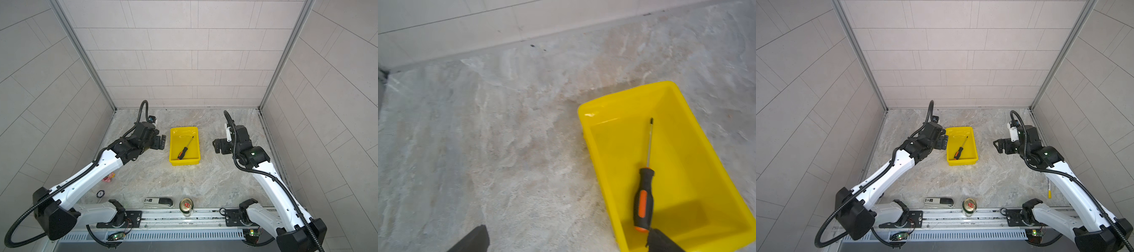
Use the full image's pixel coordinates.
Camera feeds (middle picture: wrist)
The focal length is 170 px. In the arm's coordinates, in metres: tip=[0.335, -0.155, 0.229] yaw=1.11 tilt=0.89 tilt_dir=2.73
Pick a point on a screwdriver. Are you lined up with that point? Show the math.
Screwdriver: pixel (644, 199)
Going straight down, the gripper lands at: (577, 219)
Gap right in the image ≈ 0.111 m
Gap up in the image ≈ 0.027 m
Image right, in the arm's axes = (cos(yaw), sin(yaw)) = (cos(1.11), sin(1.11)) = (0.445, 0.896)
Image up, in the arm's axes = (-sin(yaw), cos(yaw)) = (-0.896, 0.445)
Move = gap right · image right + gap up · image up = 0.111 · (0.445, 0.896) + 0.027 · (-0.896, 0.445) = (0.025, 0.111) m
New position = tip + move = (0.335, -0.155) + (0.025, 0.111) = (0.360, -0.044) m
Distance to move = √(0.025² + 0.111²) = 0.114 m
Lined up (within 0.02 m)? 0.114 ≥ 0.02, so no
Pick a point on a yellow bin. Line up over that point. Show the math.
Yellow bin: pixel (706, 144)
Going straight down, the gripper lands at: (577, 219)
Gap right in the image ≈ 0.206 m
Gap up in the image ≈ 0.099 m
Image right, in the arm's axes = (cos(yaw), sin(yaw)) = (cos(1.11), sin(1.11)) = (0.445, 0.896)
Image up, in the arm's axes = (-sin(yaw), cos(yaw)) = (-0.896, 0.445)
Move = gap right · image right + gap up · image up = 0.206 · (0.445, 0.896) + 0.099 · (-0.896, 0.445) = (0.003, 0.229) m
New position = tip + move = (0.335, -0.155) + (0.003, 0.229) = (0.338, 0.074) m
Distance to move = √(0.003² + 0.229²) = 0.229 m
Lined up before the move (within 0.02 m)? 0.229 ≥ 0.02, so no
